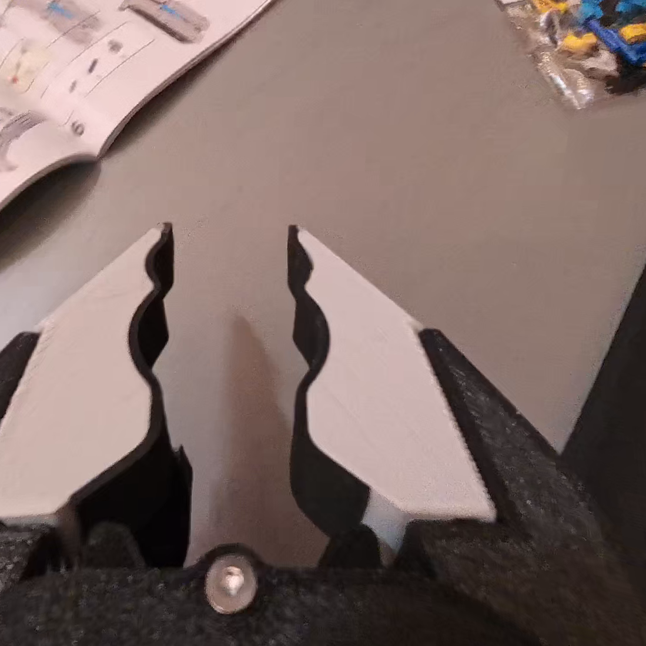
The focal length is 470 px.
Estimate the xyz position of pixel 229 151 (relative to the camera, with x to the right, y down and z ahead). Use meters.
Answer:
(-0.046, -0.086, 0.222)

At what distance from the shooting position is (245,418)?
0.189 m

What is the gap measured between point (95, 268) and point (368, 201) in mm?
132

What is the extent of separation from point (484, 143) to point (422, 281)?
0.303 feet

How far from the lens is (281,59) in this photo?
0.247 m

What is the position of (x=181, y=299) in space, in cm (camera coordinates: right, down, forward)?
(-6.1, -1.1, 19.5)

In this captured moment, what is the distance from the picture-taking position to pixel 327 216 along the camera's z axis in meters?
0.225

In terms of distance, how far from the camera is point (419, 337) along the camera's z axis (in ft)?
0.321

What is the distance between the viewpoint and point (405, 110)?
0.839 feet

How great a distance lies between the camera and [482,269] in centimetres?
23.7

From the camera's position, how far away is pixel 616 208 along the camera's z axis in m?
0.268

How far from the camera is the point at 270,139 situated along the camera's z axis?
230 mm

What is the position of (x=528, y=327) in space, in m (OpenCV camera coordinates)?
(0.089, -0.001, 0.234)

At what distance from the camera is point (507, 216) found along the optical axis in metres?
0.250
